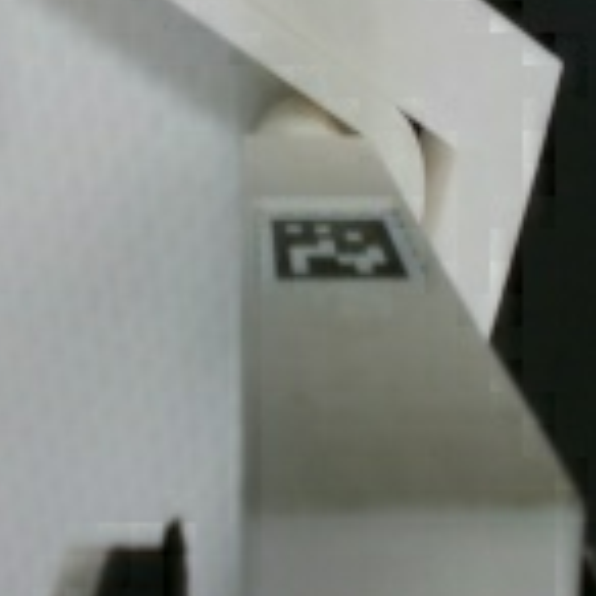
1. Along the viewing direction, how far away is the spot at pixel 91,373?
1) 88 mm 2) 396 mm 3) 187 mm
3) 187 mm
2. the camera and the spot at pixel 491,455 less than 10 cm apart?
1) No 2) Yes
2) Yes
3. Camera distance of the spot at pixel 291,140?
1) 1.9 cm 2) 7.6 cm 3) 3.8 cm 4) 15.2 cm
4) 15.2 cm
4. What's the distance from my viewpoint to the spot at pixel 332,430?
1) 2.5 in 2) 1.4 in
1) 2.5 in
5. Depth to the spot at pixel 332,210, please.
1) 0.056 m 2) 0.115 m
2) 0.115 m
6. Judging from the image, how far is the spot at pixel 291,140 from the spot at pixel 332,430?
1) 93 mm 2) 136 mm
1) 93 mm
